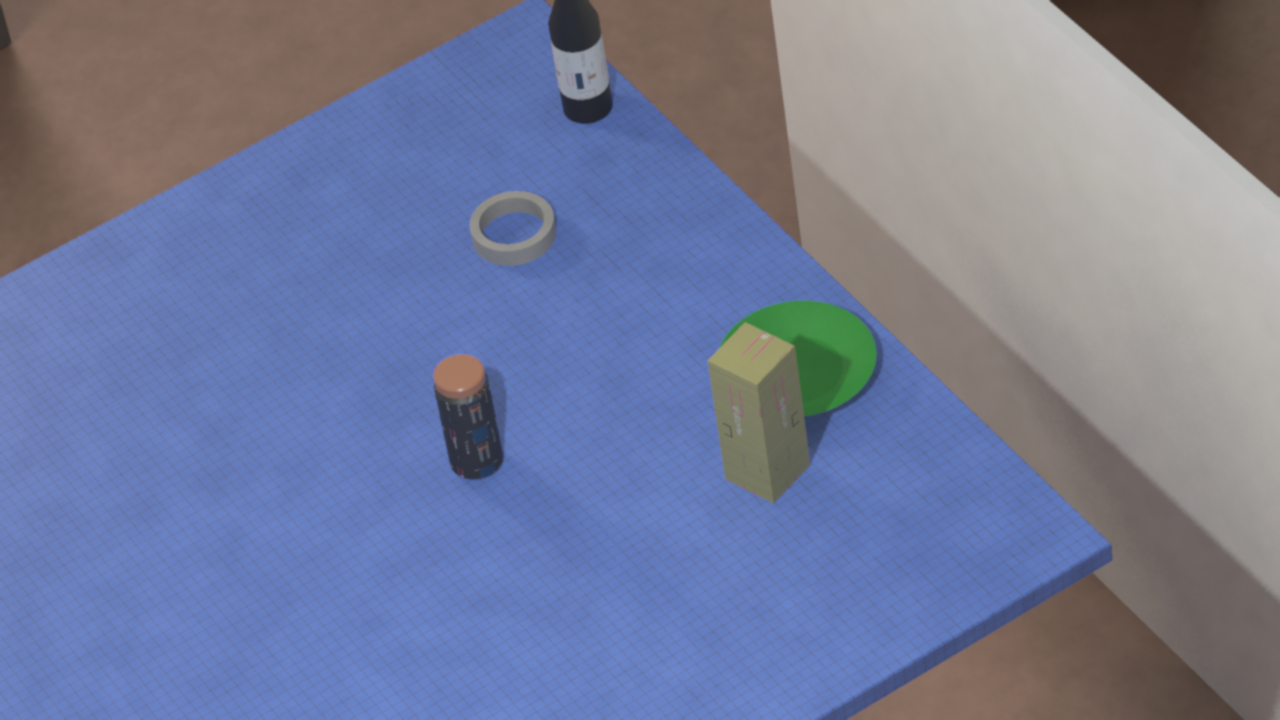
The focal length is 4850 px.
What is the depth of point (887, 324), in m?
6.352
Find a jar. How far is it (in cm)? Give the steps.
Location: (467, 417)
Opposite edges: (441, 421), (494, 411)
Size in the image = sqrt((494 - 441)**2 + (421 - 411)**2) = 54 px
Physical size ~ 5.9 cm
Distance from the camera = focal length * physical size / size in the image = 4850 * 5.9 / 54 = 529.9 cm
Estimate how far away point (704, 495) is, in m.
5.300
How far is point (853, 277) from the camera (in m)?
6.375
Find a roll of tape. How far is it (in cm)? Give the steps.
Location: (518, 249)
Opposite edges: (472, 235), (554, 221)
Size in the image = sqrt((554 - 472)**2 + (235 - 221)**2) = 83 px
Physical size ~ 9.6 cm
Distance from the camera = focal length * physical size / size in the image = 4850 * 9.6 / 83 = 561.0 cm
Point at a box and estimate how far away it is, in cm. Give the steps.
Location: (759, 412)
Opposite edges: (716, 419), (802, 406)
Size in the image = sqrt((802 - 716)**2 + (419 - 406)**2) = 87 px
Physical size ~ 9.4 cm
Distance from the camera = focal length * physical size / size in the image = 4850 * 9.4 / 87 = 524.0 cm
